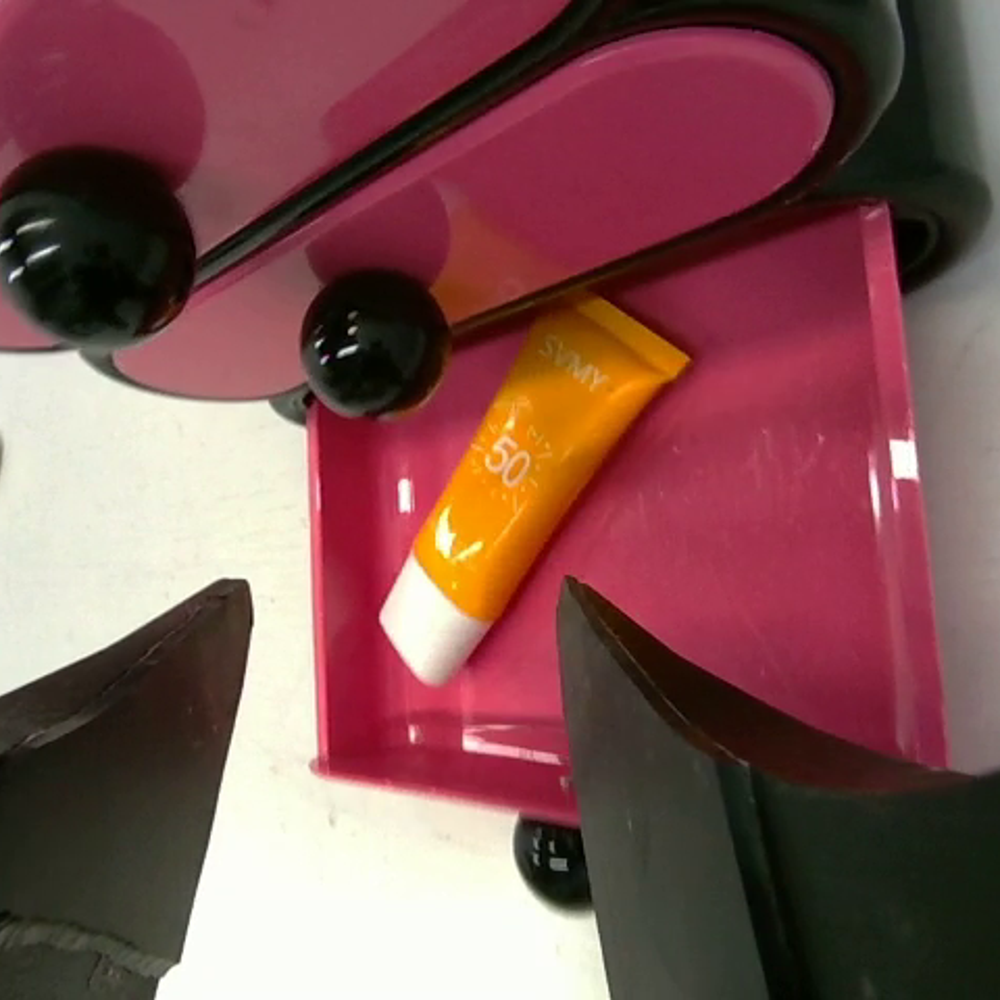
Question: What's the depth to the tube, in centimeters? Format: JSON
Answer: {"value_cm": 20.9}

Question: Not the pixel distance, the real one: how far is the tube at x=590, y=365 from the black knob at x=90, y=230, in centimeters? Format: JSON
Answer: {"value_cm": 12.8}

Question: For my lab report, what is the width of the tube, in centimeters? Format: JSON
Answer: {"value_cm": 3.3}

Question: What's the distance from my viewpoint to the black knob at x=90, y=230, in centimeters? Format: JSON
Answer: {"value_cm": 11.8}

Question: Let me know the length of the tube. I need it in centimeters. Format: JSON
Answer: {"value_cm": 11.6}

